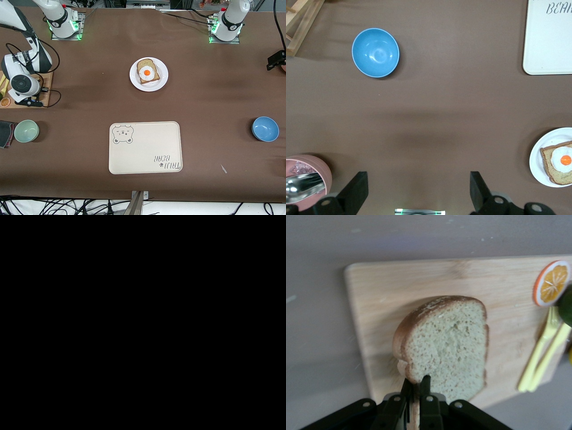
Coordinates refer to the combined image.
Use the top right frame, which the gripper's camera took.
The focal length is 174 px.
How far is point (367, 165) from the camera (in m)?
0.621
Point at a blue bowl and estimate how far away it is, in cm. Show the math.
Position in the image: (375, 52)
Opposite edges: (357, 35), (393, 70)
Apparent size = sqrt((393 - 357)^2 + (70 - 35)^2) = 50 px
True size: about 13.8 cm
Depth = focal length * true size / apparent size = 174 * 13.8 / 50 = 48.0 cm
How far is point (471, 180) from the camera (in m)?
0.144
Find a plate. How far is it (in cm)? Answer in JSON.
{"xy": [538, 164], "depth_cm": 60.4}
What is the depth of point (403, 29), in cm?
52.7
